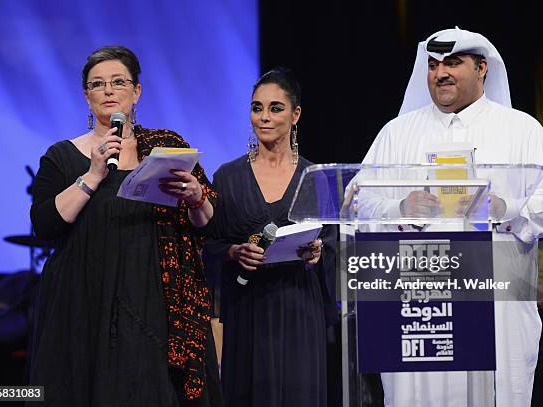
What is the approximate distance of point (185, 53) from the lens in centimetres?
1211

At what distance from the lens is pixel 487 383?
505 centimetres

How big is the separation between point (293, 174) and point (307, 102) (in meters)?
3.74

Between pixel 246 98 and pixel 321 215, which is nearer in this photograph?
pixel 321 215

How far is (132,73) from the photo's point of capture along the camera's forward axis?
6.55 meters

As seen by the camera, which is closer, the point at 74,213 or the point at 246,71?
the point at 74,213

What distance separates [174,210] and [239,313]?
120 cm

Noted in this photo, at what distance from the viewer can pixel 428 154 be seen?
209 inches

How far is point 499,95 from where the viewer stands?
756cm

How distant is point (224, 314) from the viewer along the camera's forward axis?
7.51 m

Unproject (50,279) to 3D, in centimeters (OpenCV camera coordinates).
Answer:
(-73, 25, 601)

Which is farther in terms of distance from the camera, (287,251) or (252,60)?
(252,60)

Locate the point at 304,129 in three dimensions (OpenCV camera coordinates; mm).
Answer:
(208, -466, 11413)

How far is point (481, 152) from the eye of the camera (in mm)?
6969

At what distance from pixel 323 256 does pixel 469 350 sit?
8.53ft

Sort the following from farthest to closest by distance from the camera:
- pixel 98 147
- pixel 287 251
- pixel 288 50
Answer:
1. pixel 288 50
2. pixel 287 251
3. pixel 98 147

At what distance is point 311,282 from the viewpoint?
7460 mm

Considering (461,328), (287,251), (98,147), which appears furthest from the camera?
(287,251)

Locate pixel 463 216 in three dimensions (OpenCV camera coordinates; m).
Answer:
(0.54, 0.04, 5.13)

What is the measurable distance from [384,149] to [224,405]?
4.68ft

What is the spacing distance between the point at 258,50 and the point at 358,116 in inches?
41.3

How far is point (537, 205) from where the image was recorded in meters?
6.48

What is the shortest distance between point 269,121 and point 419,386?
8.15ft
